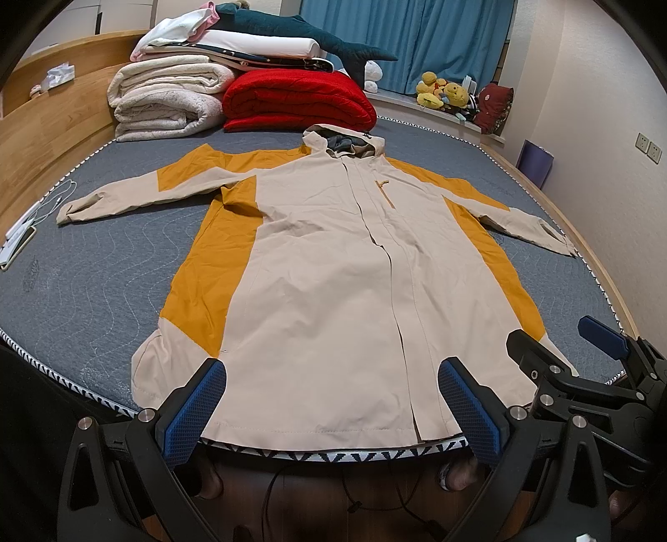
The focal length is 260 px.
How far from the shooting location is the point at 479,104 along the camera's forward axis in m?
1.16

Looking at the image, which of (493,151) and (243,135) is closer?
(243,135)

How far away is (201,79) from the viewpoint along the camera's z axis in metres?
0.67

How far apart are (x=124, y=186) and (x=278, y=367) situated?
0.63 m

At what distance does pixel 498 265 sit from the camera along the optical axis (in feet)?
1.44

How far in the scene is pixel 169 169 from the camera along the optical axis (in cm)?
53.0

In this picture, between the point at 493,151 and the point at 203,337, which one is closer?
the point at 203,337

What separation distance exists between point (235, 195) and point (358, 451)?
0.46 metres

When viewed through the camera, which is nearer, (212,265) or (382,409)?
(382,409)

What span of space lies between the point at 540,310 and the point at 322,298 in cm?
44.9

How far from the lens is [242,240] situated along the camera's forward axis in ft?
1.29

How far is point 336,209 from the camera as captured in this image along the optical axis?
0.48m

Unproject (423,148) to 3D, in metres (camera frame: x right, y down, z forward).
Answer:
(0.388, -0.570, 0.943)

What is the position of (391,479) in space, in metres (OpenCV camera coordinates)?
(0.144, 0.475, 0.478)

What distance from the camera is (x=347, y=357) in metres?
0.28

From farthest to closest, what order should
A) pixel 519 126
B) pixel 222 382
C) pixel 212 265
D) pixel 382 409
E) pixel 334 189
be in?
pixel 519 126 → pixel 334 189 → pixel 212 265 → pixel 382 409 → pixel 222 382

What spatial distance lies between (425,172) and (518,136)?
107.7 cm

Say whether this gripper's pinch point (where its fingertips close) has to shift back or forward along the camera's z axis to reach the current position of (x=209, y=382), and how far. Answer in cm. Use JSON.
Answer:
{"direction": "back", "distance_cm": 3.7}

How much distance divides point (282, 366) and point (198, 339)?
101 mm

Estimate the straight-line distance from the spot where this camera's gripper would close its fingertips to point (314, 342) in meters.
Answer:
0.16

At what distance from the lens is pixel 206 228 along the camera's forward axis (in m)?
0.40

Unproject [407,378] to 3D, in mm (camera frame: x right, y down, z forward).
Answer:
(85, 108, 268)

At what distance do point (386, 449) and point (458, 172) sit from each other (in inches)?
36.35

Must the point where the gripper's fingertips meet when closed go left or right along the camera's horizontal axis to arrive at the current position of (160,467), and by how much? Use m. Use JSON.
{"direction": "left", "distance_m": 0.046}

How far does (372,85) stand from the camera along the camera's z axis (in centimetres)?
113.5

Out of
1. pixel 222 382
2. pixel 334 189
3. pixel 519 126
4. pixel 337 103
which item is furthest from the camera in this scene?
pixel 519 126

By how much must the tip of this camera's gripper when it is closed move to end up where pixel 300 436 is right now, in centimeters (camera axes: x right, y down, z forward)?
(-3.1, 11.7, 9.0)
